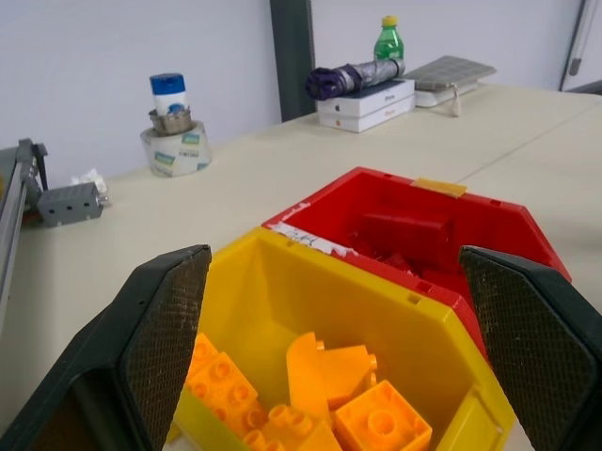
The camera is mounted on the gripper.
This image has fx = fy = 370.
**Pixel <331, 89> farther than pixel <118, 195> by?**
4.4 in

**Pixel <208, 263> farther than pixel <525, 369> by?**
1.1 in

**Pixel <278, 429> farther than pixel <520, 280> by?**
3.3 in

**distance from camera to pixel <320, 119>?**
27.2 in

